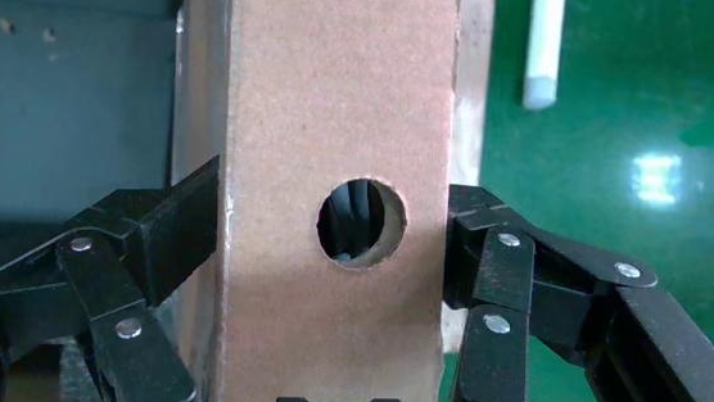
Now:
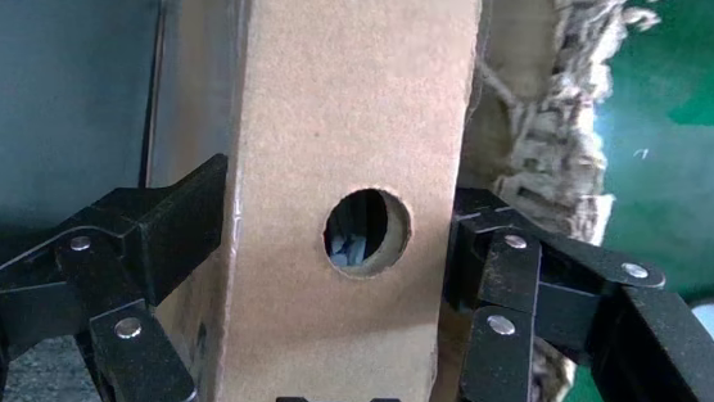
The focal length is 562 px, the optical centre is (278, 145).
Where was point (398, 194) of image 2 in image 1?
moved
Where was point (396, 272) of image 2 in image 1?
moved
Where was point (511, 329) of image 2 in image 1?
on the gripper
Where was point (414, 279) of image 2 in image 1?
moved
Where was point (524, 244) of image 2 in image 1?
on the gripper
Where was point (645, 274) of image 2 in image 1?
on the gripper
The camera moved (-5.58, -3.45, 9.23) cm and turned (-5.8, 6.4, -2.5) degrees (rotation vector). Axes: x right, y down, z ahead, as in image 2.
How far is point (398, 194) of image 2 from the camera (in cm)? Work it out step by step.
Same point in image 1: it moved, so can't triangulate
Depth by eye ≈ 12.1 cm
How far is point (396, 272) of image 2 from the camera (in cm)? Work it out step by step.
Same point in image 1: it moved, so can't triangulate
Depth by eye ≈ 12.3 cm
